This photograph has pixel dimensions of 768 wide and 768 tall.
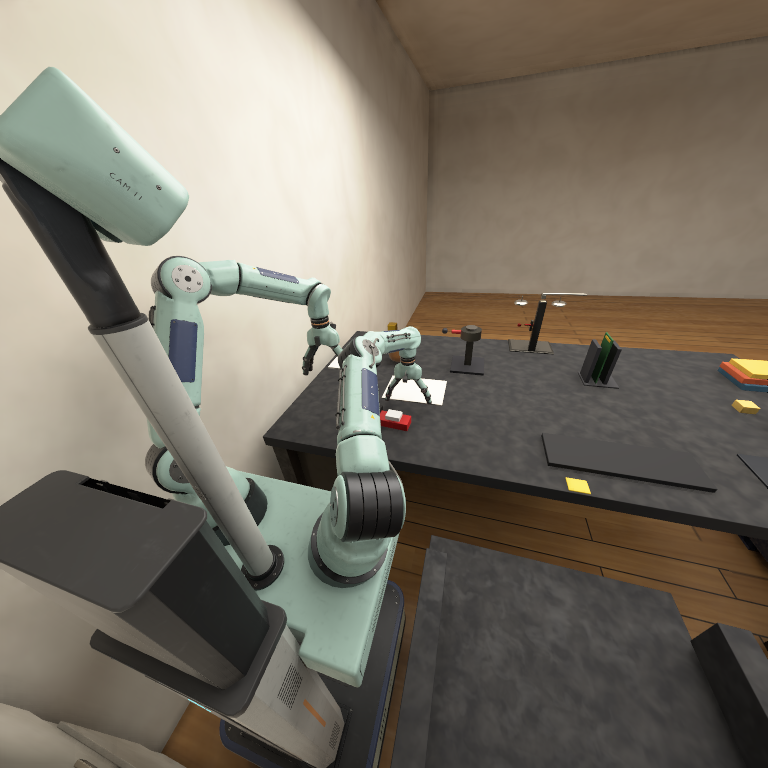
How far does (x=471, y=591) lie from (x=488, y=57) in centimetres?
466.7

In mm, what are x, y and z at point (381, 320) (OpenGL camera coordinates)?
(-25, 645, -2947)

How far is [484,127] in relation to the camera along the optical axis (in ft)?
13.041

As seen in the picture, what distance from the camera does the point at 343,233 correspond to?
1.926 meters

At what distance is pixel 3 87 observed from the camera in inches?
21.11

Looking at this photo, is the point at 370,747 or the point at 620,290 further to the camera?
the point at 620,290

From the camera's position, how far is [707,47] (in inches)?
123.61

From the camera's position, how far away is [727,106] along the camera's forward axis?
3.313m

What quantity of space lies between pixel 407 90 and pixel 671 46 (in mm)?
2890

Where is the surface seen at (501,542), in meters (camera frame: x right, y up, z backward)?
(0.621, -0.837, -1.531)

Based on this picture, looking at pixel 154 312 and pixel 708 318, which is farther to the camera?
pixel 708 318

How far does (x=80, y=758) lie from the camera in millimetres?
496

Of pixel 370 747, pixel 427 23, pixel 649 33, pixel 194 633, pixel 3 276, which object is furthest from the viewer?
pixel 649 33

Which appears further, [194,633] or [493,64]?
[493,64]

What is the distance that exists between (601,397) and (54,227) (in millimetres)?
1622

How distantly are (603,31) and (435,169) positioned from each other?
2110mm

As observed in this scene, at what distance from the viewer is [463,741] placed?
2.049ft

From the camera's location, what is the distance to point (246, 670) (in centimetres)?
40.3

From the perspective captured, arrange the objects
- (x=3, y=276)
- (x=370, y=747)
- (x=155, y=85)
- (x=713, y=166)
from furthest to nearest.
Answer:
(x=713, y=166) → (x=370, y=747) → (x=155, y=85) → (x=3, y=276)

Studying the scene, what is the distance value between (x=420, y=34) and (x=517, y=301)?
275.1cm

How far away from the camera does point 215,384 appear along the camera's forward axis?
106.4 cm

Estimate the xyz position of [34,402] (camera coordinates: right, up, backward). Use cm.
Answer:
(-74.6, -3.9, -61.9)

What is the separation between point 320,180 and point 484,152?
3770 mm
